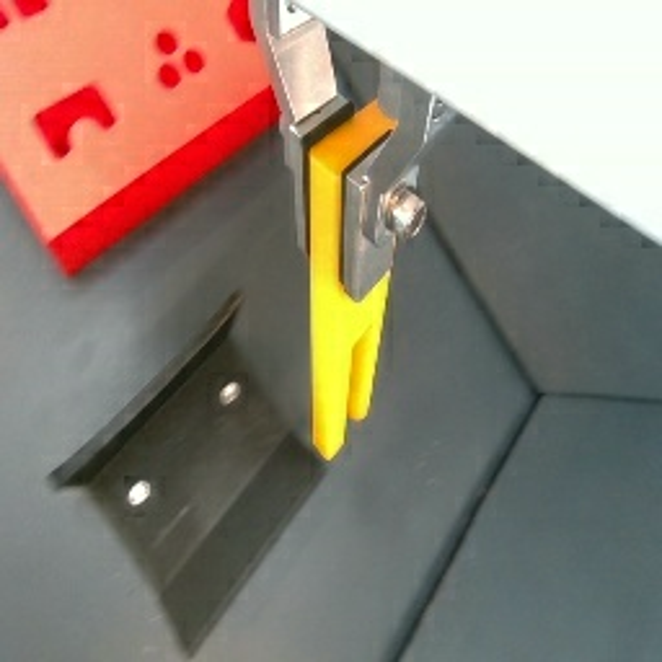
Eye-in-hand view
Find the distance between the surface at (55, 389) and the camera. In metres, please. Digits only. 0.263
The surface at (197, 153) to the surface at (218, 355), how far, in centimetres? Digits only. 11.2
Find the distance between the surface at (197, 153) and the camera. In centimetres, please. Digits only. 29.5
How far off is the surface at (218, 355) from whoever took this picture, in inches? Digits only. 11.6
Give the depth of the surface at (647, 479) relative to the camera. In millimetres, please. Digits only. 325
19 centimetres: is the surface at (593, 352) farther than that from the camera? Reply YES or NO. YES
